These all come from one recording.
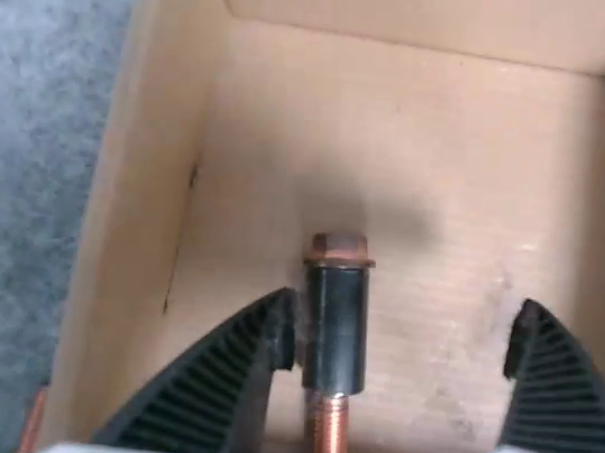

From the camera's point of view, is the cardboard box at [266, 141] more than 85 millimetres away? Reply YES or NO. YES
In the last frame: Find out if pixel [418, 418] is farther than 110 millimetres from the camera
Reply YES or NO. YES
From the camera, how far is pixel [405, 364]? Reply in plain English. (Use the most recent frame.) The depth is 153 millimetres.
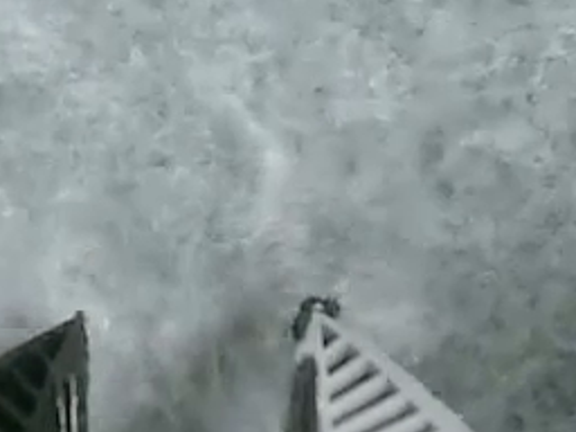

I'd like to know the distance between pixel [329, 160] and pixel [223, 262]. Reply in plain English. It's about 22 millimetres.
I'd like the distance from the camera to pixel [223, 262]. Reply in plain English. I'd say 151 millimetres.
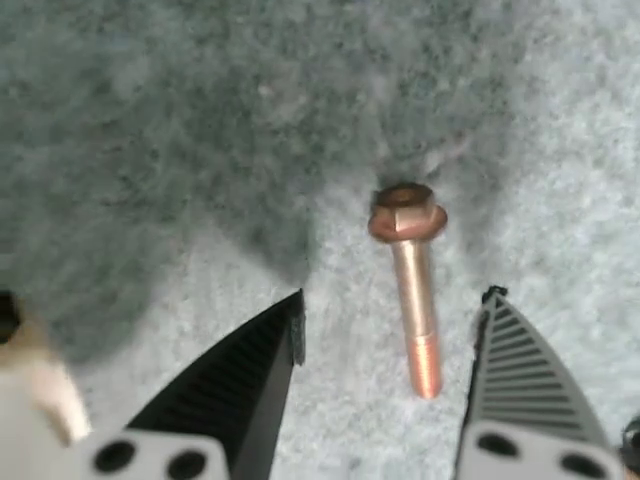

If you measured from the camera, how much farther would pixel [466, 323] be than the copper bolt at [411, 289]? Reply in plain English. It's 22 millimetres farther away.
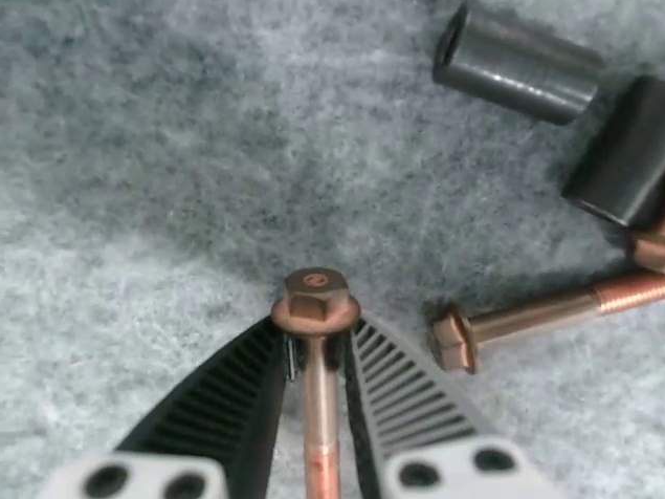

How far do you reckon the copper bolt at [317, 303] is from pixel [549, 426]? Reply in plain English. About 96 millimetres, straight-line.
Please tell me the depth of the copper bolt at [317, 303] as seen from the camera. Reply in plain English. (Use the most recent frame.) About 107 millimetres.
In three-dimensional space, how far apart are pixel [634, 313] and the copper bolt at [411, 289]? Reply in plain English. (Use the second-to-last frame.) The distance is about 99 millimetres.
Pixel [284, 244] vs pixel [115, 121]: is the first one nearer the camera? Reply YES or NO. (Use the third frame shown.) NO
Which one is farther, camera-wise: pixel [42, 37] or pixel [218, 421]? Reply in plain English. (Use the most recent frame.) Pixel [42, 37] is further away.
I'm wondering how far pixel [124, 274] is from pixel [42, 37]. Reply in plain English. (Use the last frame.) My estimate is 62 millimetres.
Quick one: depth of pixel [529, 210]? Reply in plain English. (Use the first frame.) It's about 154 millimetres away.
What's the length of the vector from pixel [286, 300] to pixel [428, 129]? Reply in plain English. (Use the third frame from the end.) 33 millimetres
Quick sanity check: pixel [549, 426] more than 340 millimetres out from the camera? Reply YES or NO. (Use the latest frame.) NO
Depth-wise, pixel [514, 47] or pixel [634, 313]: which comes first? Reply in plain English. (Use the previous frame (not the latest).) Pixel [514, 47] is nearer the lens.
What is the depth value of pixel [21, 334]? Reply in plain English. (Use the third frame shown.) It's roughly 117 millimetres from the lens.
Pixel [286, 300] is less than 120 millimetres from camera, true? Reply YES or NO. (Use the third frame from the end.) NO
